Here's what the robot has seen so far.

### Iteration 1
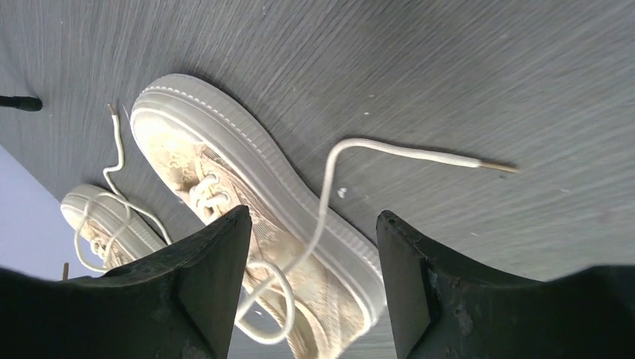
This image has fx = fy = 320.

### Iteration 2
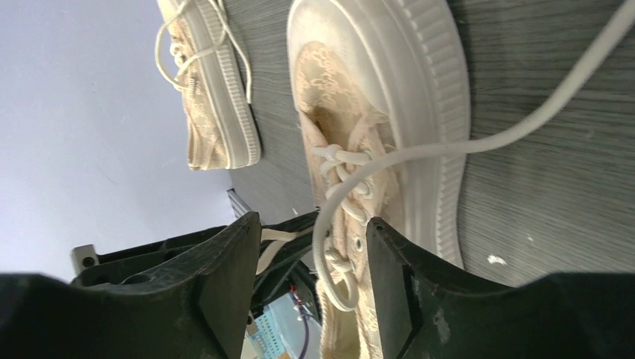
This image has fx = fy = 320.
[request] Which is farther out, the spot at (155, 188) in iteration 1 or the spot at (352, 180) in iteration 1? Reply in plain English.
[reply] The spot at (155, 188) in iteration 1.
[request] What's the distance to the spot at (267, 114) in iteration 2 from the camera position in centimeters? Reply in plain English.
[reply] Depth: 36.9 cm.
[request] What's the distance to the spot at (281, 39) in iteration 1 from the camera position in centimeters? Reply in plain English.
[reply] That's 19.6 cm.
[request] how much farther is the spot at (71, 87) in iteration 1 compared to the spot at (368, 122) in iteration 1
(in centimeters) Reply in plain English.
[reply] The spot at (71, 87) in iteration 1 sits 15.6 cm further back.
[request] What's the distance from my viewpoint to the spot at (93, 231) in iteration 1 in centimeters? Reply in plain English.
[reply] About 43.8 cm.
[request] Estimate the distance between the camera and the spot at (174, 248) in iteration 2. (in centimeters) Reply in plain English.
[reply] Around 18.0 cm.
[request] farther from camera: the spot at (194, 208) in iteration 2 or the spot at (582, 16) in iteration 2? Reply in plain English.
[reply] It's the spot at (194, 208) in iteration 2.
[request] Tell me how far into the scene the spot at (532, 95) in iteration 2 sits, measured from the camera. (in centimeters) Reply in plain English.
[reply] 12.4 cm or so.
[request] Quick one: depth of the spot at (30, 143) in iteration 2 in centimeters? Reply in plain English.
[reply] Maybe 55.8 cm.
